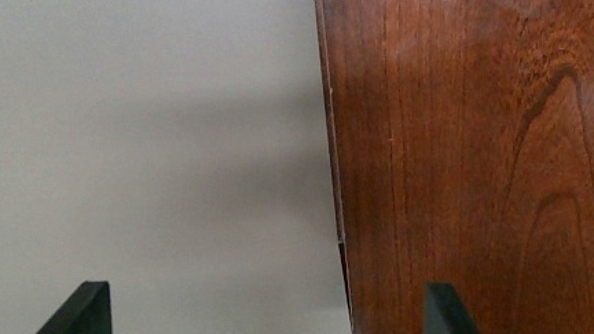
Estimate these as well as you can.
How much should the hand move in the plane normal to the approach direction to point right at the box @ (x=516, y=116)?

right by 6.1 inches / up by 1.2 inches

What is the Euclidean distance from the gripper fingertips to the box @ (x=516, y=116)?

9.9 inches

